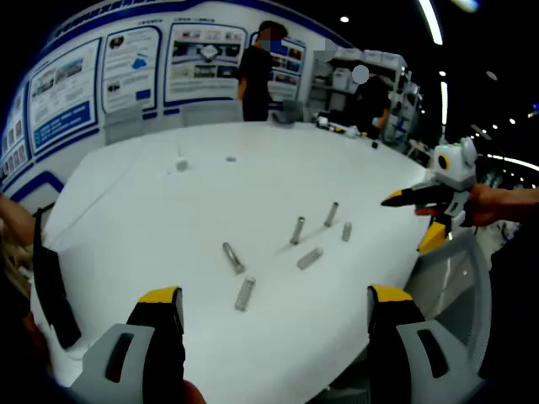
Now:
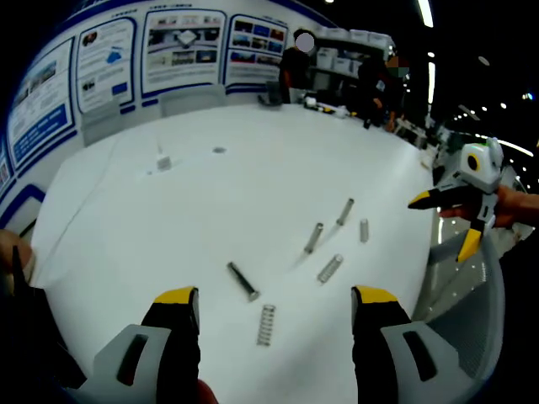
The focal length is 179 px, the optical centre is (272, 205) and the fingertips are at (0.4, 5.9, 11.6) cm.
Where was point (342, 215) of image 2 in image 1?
[328, 218]
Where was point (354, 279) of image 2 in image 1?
[332, 269]
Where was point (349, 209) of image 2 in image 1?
[335, 212]
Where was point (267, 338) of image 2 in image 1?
[244, 304]
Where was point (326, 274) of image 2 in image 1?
[305, 262]
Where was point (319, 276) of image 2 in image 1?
[298, 263]
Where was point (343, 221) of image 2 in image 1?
[330, 224]
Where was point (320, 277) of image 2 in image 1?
[299, 264]
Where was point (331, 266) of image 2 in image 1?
[310, 256]
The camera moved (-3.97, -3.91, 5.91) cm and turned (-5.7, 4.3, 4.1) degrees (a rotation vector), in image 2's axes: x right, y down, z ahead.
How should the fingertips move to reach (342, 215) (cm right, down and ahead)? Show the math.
Same point in image 1: (328, 218)
Lens distortion: too large to triangulate
Depth by eye ≈ 31.4 cm
Right of the camera ≈ 13.0 cm
Down from the camera ≈ 1.8 cm
From the fingertips = (right, down, depth) - fingertips = (13.0, 1.8, 31.4) - (0.4, 5.9, 11.6) = (12.6, -4.1, 19.8) cm
Between the fingers? no
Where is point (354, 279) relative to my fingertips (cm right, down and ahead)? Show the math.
Same point in image 1: (332, 269)
Lens distortion: too large to triangulate
Depth by eye ≈ 24.1 cm
Right of the camera ≈ 12.9 cm
Down from the camera ≈ 11.4 cm
From the fingertips = (right, down, depth) - fingertips = (12.9, 11.4, 24.1) - (0.4, 5.9, 11.6) = (12.5, 5.5, 12.5) cm
Between the fingers? no
